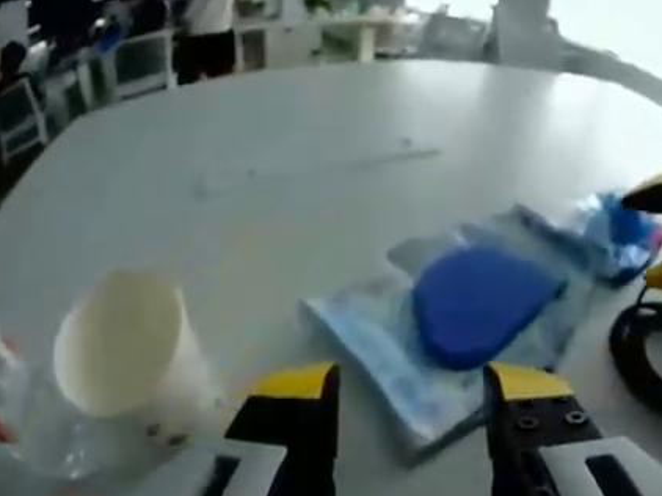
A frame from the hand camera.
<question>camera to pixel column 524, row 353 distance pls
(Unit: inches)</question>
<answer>~6.8in.</answer>
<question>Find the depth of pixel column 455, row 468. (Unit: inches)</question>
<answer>~5.2in.</answer>
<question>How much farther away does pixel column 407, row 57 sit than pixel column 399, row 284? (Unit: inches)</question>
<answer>~75.9in.</answer>
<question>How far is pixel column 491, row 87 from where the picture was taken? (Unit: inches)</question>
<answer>~26.6in.</answer>
